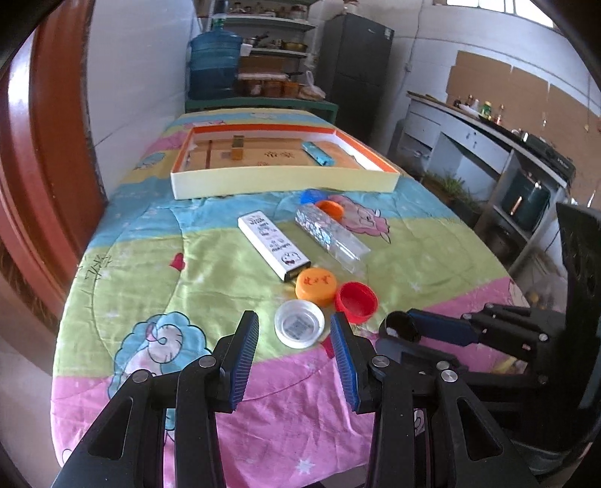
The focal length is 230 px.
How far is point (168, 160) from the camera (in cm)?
30.7
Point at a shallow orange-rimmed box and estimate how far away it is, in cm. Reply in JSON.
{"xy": [364, 170], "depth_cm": 27.7}
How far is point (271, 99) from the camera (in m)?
0.971
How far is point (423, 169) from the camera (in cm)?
140.8
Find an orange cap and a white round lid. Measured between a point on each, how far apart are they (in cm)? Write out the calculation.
Orange cap: pixel (316, 283), depth: about 16.1 cm
White round lid: pixel (299, 321), depth: about 15.1 cm
Gap in the image plane: about 2.7 cm
Depth gap = 16.1 - 15.1 = 1.0 cm
Distance = sqrt(gap in the image plane^2 + depth gap^2) = sqrt(2.7^2 + 1.0^2) = 2.9 cm
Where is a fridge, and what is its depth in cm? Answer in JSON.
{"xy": [355, 68], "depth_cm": 158.7}
